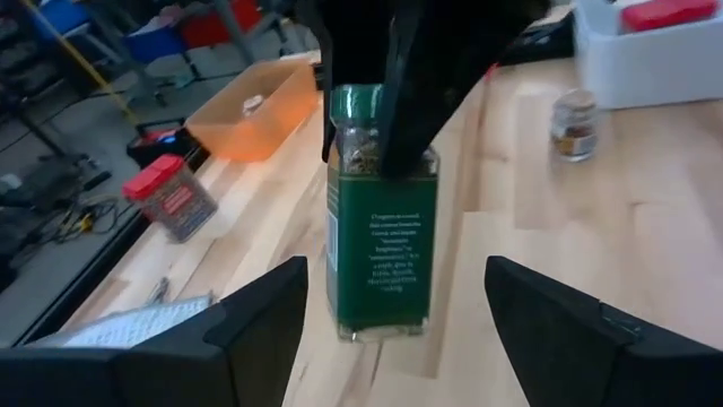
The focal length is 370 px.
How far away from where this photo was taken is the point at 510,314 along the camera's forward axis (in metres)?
0.092

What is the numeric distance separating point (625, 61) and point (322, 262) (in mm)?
348

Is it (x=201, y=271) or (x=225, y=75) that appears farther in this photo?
(x=225, y=75)

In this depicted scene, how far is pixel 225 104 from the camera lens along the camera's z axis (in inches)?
22.81

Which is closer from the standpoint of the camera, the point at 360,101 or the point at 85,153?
the point at 360,101

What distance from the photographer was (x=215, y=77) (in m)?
3.849

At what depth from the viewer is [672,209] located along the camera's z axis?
0.288 metres

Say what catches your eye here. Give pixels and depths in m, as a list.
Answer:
- green label (379, 209): 0.149 m

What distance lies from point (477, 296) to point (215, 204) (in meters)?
0.340

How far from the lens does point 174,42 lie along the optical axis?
10.517 feet

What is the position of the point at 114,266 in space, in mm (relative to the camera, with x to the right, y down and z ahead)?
(-309, 73, 447)

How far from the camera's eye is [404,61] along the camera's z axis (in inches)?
4.71

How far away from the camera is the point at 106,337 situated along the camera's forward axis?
327mm

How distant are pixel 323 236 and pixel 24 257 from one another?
2.963m

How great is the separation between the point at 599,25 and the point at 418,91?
432mm

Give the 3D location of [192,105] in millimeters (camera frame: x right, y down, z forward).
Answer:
(-1631, -960, 3447)

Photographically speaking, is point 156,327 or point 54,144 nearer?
point 156,327

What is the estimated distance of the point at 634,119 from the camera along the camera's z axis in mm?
371
